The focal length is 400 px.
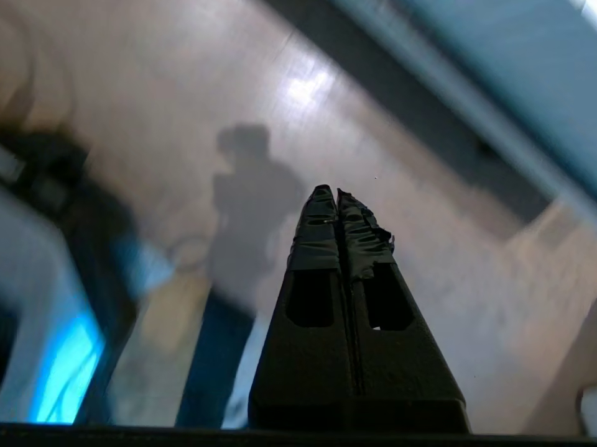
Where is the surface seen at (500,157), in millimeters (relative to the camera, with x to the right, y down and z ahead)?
(321, -105, 640)

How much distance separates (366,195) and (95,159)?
424 millimetres

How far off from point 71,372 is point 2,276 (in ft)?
0.416

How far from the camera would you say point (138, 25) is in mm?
583

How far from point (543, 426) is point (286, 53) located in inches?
33.29

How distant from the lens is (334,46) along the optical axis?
23.48 inches

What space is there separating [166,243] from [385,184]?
36.3 centimetres

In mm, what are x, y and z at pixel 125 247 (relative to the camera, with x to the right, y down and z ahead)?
(-276, 39, 635)

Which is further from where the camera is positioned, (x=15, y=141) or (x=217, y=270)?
(x=217, y=270)

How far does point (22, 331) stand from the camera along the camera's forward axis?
1.332 feet

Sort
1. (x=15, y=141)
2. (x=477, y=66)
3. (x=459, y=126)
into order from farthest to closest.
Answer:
(x=459, y=126)
(x=15, y=141)
(x=477, y=66)

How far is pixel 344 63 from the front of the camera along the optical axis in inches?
23.74

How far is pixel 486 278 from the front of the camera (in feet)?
2.266

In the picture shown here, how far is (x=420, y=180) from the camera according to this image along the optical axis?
64.6cm

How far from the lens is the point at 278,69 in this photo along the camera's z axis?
0.602 metres

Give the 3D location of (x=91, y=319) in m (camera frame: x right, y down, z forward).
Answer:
(-0.219, 0.102, 0.420)

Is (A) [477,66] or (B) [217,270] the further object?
(B) [217,270]

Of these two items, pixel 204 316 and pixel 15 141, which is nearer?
pixel 15 141

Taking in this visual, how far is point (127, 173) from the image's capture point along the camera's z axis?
2.024 ft

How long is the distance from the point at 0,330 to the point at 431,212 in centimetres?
59.4

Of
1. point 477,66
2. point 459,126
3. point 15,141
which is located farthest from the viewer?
point 459,126

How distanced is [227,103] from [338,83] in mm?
172

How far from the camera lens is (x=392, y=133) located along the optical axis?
62.9cm
